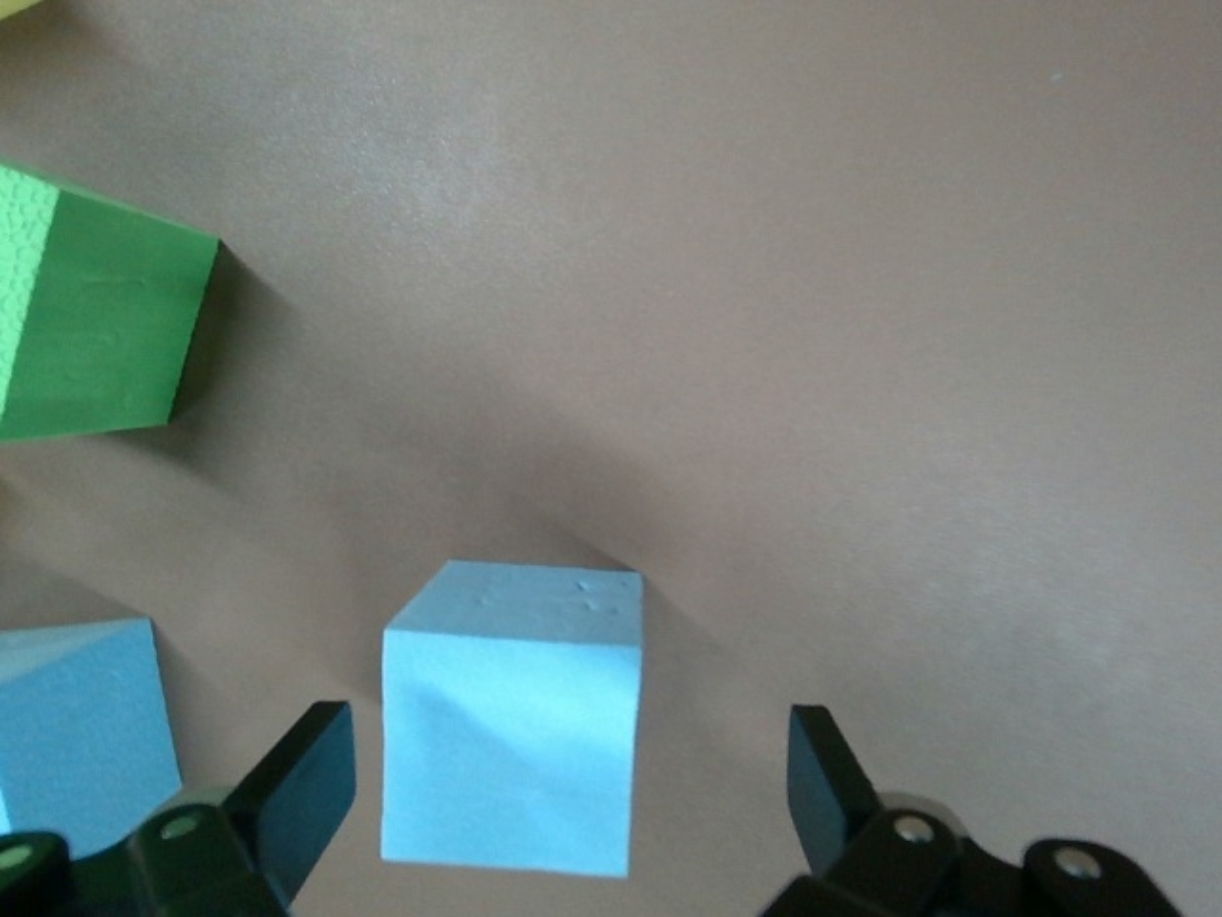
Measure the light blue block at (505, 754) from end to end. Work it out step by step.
Physical size ≈ 7.9 cm
Edges: (498, 867), (518, 565)
Size in pixels = √((518 − 498)² + (867 − 565)²) = 303 px
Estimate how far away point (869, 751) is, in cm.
23.2
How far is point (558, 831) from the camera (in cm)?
17.5
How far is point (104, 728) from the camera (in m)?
0.215
